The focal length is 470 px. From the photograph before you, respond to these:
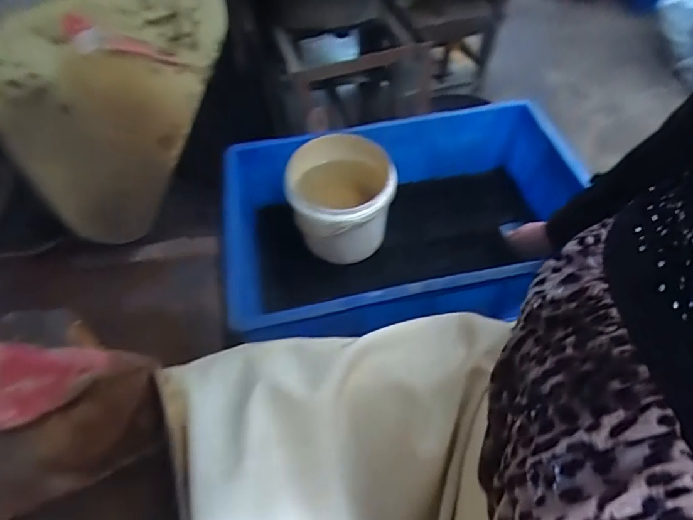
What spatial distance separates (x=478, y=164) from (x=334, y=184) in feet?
0.892

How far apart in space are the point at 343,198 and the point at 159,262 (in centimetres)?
87.5

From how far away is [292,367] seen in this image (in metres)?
0.423

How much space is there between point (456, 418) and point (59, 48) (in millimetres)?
1054

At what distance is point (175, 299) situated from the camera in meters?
1.503

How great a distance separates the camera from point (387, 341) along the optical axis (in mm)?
458

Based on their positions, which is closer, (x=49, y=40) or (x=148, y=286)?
(x=49, y=40)

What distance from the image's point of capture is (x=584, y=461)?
19.7 centimetres

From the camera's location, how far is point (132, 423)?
476mm

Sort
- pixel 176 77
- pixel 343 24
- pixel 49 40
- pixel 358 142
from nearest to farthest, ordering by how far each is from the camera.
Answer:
pixel 358 142, pixel 49 40, pixel 176 77, pixel 343 24

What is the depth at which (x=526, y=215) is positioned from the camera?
0.834 m

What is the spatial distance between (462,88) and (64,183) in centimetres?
160.8

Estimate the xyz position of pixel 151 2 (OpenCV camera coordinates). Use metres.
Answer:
(-0.433, -0.571, 1.050)

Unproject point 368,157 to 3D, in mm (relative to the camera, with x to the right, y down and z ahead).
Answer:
(38, -172, 799)

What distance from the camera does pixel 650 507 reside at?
0.174 metres

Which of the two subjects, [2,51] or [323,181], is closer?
[323,181]

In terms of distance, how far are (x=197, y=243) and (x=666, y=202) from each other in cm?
142.0

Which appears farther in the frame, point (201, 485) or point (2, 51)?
point (2, 51)

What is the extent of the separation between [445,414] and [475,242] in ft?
1.592

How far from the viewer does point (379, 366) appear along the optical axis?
17.04 inches

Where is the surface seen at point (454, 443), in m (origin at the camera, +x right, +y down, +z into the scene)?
(0.093, 0.157, 0.405)

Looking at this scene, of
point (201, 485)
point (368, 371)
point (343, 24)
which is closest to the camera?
point (201, 485)

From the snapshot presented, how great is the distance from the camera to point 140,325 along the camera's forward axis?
1511mm
